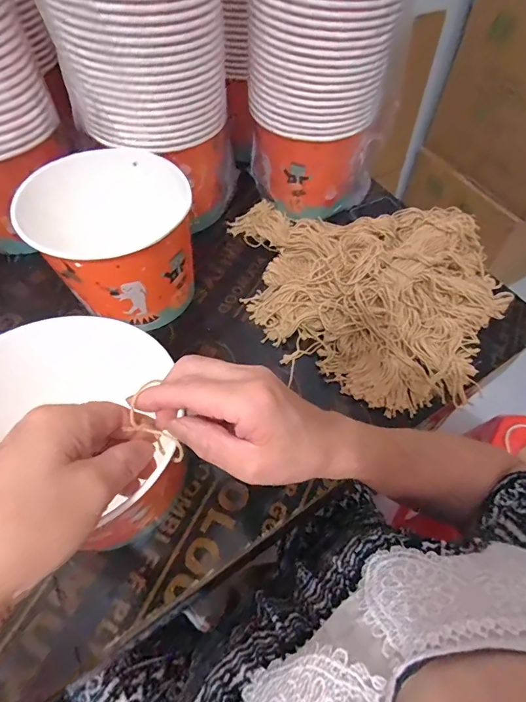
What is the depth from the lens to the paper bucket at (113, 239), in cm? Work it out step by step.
Edge pixels: (11, 224), (191, 224)
Actual span parallel to the image plane ≈ 20.4 cm
Span in the image = 191 - 11 = 180 px
Focal length ≈ 390 px
Depth = focal length · actual span / span in the image = 390 · 20.4 / 180 = 44.2 cm
